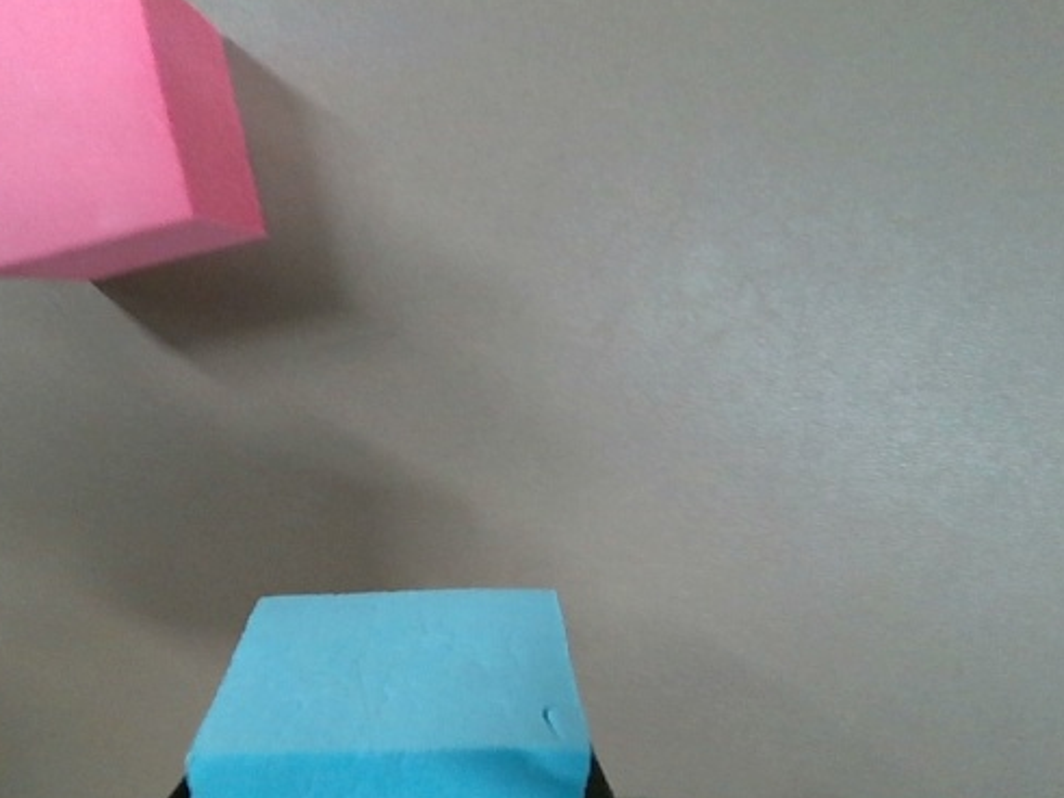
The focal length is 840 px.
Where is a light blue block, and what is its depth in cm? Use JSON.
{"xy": [388, 760], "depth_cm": 12.0}
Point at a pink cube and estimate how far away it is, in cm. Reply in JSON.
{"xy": [74, 98], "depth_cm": 18.8}
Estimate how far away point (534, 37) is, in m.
0.234
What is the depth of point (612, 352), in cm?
24.6
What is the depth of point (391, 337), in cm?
25.1
